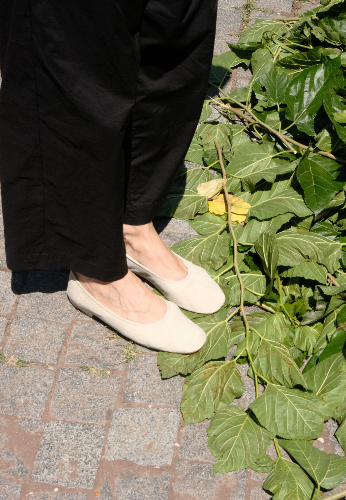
<question>Please estimate how far the green leaf at (205, 352) lies from the leaf with brown spot at (210, 390). I need it in mm. Answer in JSON.</question>
<answer>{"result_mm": 68}</answer>
<question>Now find how far the granite paving stone at (143, 436) is from the spot at (89, 133). I need it in mm. Answer in JSON.</question>
<answer>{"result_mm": 478}</answer>
<question>What distance separates the beige suede flat shoe at (143, 333) from the camera (mm)? Answer in JSON.</question>
<answer>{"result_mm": 1142}</answer>
<question>What's the distance from my viewpoint to the leaf with brown spot at (210, 390) (mm)? Answer in JSON.</question>
<answer>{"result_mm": 1099}</answer>
<question>Not the pixel distance, the real one: how far is the wide-leg pant hem at (67, 263) from the beige suede flat shoe at (143, 333) (mm)? Answer in JSON.</question>
<answer>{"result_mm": 178}</answer>
<question>Camera distance of the wide-leg pant hem at (67, 263) (mm)? Answer in JSON.</question>
<answer>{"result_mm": 1076}</answer>
<question>Camera-to-spot at (89, 133) range (mm)? Answer in JSON.</question>
<answer>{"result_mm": 915}</answer>
